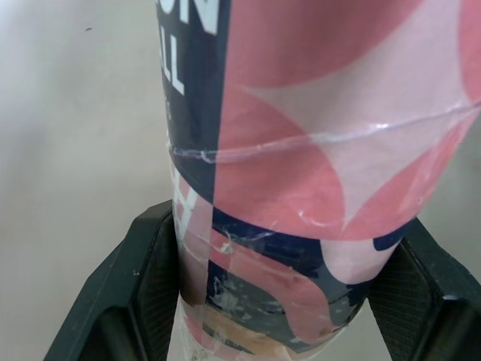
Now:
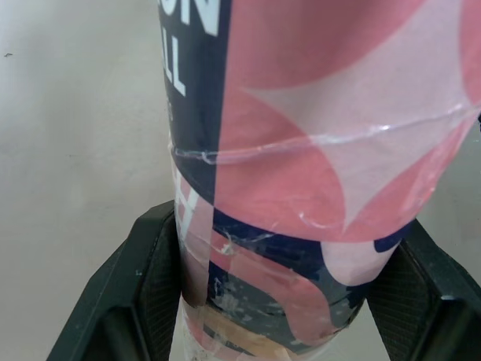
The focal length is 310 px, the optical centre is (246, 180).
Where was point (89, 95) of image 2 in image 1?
[147, 71]
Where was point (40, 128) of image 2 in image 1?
[101, 100]
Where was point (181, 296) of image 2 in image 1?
on the gripper
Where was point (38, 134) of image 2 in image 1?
[99, 106]
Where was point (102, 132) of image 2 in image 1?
[159, 106]
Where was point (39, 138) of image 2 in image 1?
[100, 109]
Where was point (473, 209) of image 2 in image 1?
out of view
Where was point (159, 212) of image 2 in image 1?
on the gripper
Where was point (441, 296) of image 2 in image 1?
on the gripper
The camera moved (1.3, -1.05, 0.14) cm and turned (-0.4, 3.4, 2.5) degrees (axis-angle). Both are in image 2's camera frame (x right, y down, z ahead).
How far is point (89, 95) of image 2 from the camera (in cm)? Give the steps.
Match in image 1: (147, 71)
Lens distortion: small
With the camera's turn undone = (147, 71) rotated by (0.4, -3.4, -2.5) degrees = (121, 71)
Shift in x = 121 - 89 = 32 px
Pixels from centre = 121 - 246 = -125 px
Depth = (focal length × move right - pixels from centre × move ahead) / shift = (310 × 1.3 - (-125) × 0.14) / 32 = (403 - (-17.5)) / 32 = 420.5 / 32 = 13.1 cm
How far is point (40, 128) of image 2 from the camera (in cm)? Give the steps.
Match in image 1: (101, 100)
Lens distortion: small
With the camera's turn undone = (101, 100) rotated by (0.4, -3.4, -2.5) degrees = (74, 102)
Shift in x = 74 - 40 = 34 px
Pixels from centre = 74 - 246 = -172 px
Depth = (focal length × move right - pixels from centre × move ahead) / shift = (310 × 1.3 - (-172) × 0.14) / 34 = (403 - (-24.08)) / 34 = 427.08 / 34 = 12.6 cm
